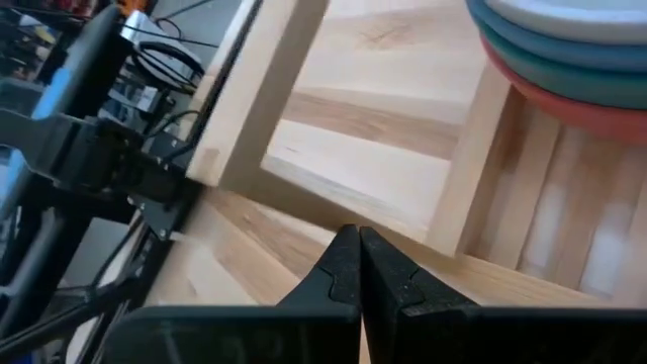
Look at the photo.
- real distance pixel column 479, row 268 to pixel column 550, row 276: 3 cm
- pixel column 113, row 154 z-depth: 38 cm
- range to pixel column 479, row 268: 19 cm
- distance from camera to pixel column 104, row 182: 38 cm
